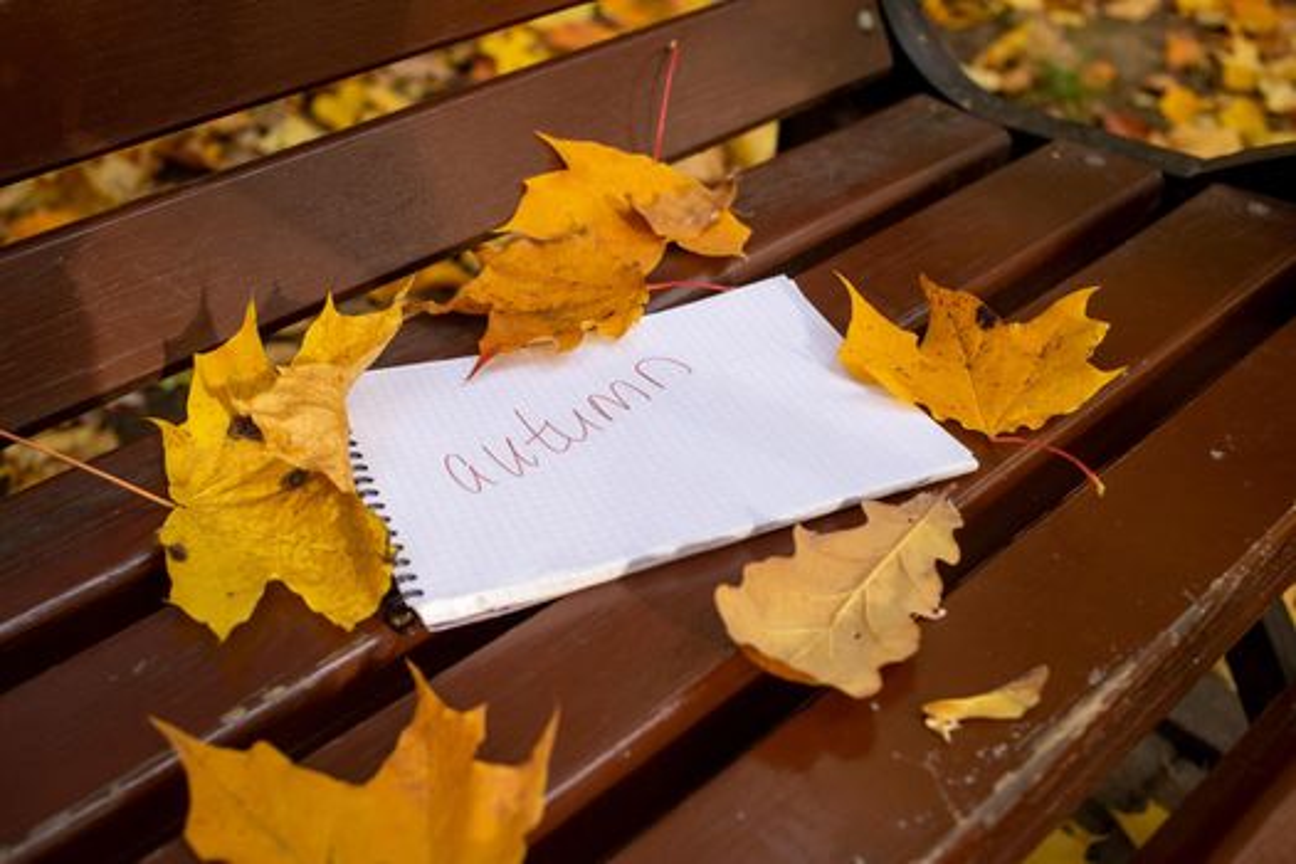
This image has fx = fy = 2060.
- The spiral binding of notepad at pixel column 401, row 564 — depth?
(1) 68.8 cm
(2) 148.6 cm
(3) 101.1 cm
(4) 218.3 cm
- (1)
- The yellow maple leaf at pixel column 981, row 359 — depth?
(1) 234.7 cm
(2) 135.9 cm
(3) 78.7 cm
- (3)
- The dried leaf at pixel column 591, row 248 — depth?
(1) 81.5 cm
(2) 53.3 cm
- (1)
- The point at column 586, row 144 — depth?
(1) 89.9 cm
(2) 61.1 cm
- (1)
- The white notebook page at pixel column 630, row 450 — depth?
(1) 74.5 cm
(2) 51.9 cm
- (1)
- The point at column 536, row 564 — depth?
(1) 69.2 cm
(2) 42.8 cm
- (1)
